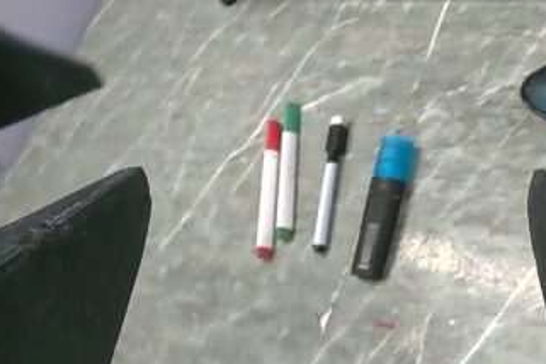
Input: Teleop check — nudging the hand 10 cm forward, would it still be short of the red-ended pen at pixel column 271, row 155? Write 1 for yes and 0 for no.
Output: 1
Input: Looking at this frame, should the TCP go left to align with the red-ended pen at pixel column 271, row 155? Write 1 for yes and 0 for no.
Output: 1
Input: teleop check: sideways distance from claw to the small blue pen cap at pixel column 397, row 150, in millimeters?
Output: right 33 mm
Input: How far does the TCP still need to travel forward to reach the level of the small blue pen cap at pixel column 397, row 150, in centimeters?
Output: roughly 21.0 cm
